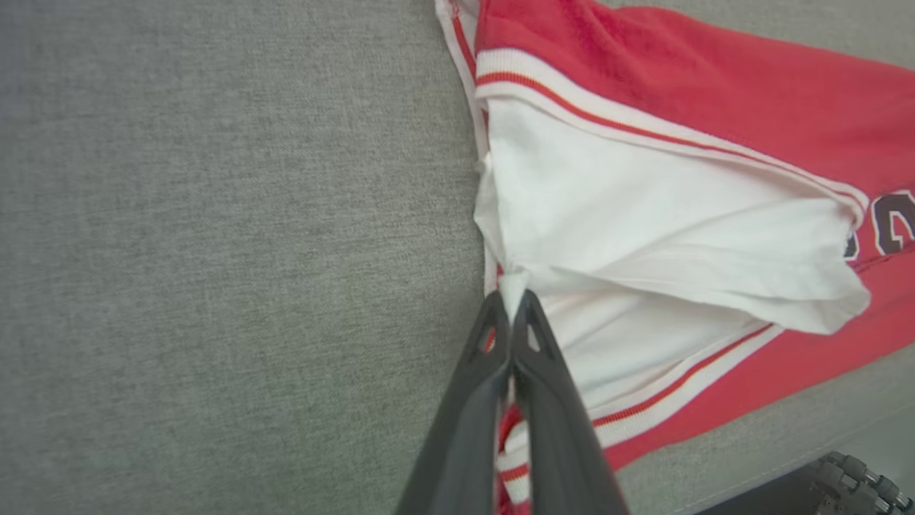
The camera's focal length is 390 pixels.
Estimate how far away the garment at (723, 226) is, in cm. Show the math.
Physical span ~ 17.8 cm
Opposite edges: (723, 30), (723, 423)
Span in the image = 423 - 30 = 393 px
Depth = focal length * physical span / span in the image = 390 * 17.8 / 393 = 17.7 cm
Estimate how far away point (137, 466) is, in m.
0.112
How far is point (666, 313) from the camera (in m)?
0.149
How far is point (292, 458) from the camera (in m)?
0.124
